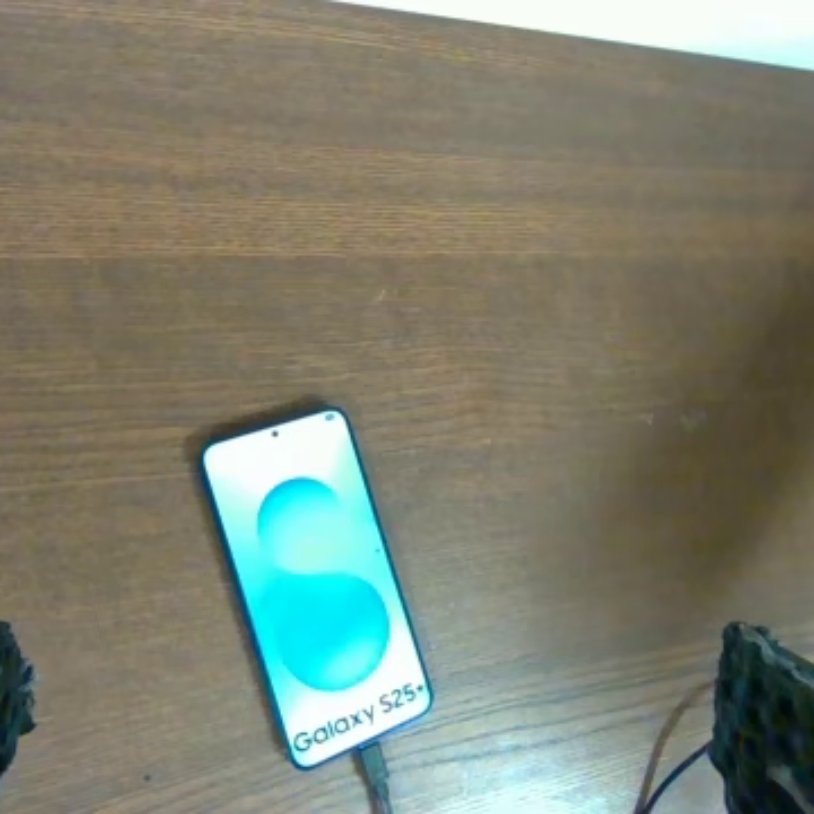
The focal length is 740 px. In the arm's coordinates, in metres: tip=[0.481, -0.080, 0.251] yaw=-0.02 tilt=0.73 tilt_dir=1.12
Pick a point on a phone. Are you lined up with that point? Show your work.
Phone: pixel (304, 541)
Going straight down, the gripper lands at: (178, 582)
Offset right in the picture ≈ 0.057 m
Offset up in the picture ≈ 0.020 m
Picture right, in the arm's axes = (cos(yaw), sin(yaw)) = (cos(-0.02), sin(-0.02)) = (1.000, -0.020)
Picture up, in the arm's axes = (-sin(yaw), cos(yaw)) = (0.020, 1.000)
Move = offset right * picture right + offset up * picture up = 0.057 * (1.000, -0.020) + 0.020 * (0.020, 1.000) = (0.057, 0.019) m
Goal = tip + move = (0.481, -0.080) + (0.057, 0.019) = (0.538, -0.061) m
Distance to move = sqrt(0.057^2 + 0.019^2) = 0.060 m
Lined up (within 0.02 m)? 0.060 >= 0.02, so no
